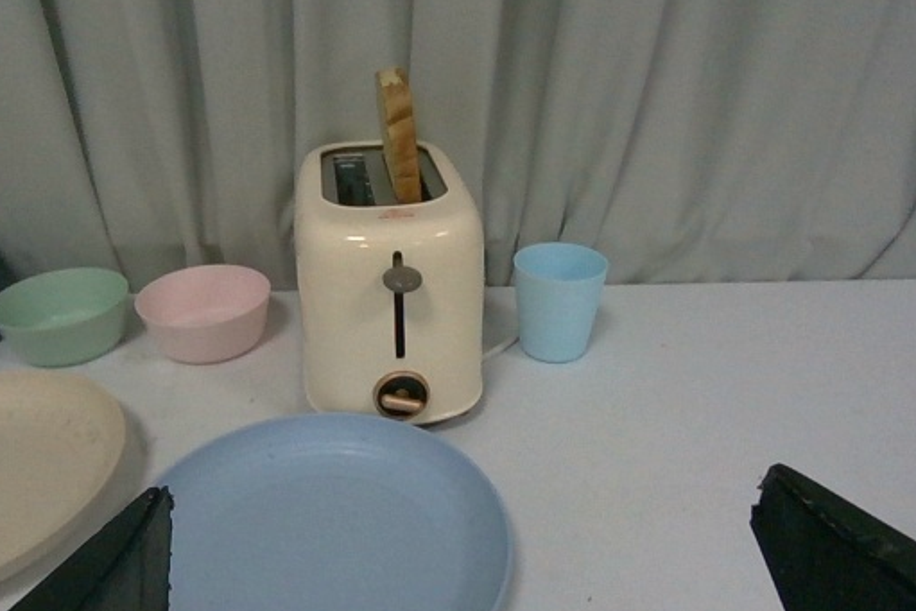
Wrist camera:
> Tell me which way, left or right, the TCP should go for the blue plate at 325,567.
Left.
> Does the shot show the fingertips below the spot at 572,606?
No.
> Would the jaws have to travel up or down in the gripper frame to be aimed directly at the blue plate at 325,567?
Down.
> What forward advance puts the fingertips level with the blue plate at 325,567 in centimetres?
21.6 centimeters.
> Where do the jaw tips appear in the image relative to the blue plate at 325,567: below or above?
Above.
